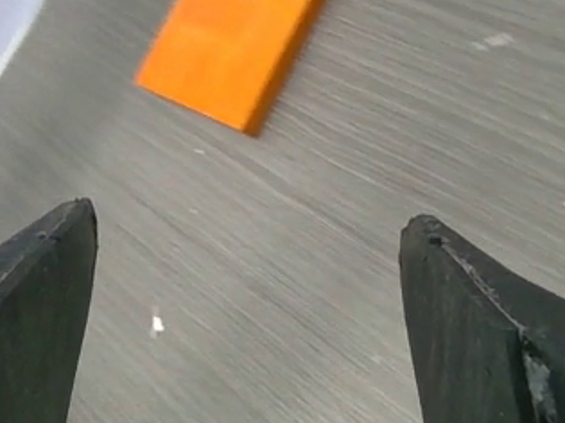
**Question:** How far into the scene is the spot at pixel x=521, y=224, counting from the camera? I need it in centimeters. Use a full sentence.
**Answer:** From the viewpoint of this photo, the spot at pixel x=521, y=224 is 43.5 centimeters away.

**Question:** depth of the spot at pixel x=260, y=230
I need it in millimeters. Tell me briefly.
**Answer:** The depth of the spot at pixel x=260, y=230 is 523 millimeters.

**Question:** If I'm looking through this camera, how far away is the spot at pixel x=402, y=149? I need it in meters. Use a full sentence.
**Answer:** Relative to the camera, the spot at pixel x=402, y=149 sits at a depth of 0.483 meters.

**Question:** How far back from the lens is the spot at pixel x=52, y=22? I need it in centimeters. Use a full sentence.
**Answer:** The distance between the lens and the spot at pixel x=52, y=22 is 70.2 centimeters.

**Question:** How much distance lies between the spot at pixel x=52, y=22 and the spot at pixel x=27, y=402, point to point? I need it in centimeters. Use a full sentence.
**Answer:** The real-world distance between the spot at pixel x=52, y=22 and the spot at pixel x=27, y=402 is approximately 65.2 centimeters.

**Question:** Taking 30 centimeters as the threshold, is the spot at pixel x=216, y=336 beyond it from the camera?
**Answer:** Yes

